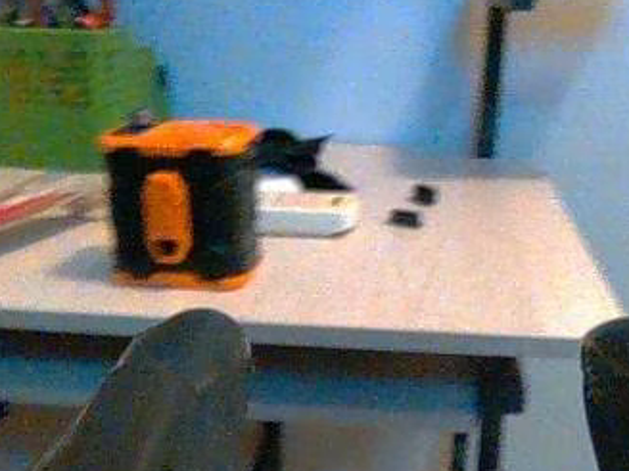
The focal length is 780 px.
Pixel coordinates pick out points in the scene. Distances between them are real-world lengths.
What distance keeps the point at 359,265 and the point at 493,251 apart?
0.104 metres

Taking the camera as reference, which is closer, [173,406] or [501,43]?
[173,406]

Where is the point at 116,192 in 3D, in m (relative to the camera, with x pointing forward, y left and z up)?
(0.467, 0.116, 0.025)

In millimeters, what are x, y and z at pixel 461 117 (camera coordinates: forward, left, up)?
(846, -159, 126)

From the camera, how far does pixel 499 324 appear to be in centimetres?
44.4

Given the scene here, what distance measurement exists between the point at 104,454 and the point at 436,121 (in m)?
0.812

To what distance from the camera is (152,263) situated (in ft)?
1.565

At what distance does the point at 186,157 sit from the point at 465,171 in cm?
37.5

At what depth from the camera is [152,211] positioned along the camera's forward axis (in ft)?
1.511

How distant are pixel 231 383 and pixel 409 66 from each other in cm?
78.3

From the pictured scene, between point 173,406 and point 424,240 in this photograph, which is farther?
point 424,240

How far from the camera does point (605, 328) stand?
0.098 m

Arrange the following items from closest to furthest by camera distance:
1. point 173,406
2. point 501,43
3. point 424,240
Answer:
point 173,406
point 424,240
point 501,43

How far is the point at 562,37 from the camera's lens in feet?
2.640

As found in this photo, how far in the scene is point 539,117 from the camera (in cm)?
83.4

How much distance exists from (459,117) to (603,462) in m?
0.777

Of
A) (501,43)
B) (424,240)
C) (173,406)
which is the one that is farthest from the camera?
(501,43)

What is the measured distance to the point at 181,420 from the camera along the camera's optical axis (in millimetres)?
72

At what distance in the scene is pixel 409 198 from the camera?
0.678 m

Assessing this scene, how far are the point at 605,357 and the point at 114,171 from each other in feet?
1.321

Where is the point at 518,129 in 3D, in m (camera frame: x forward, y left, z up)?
(0.842, -0.221, 0.114)

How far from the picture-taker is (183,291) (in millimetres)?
476
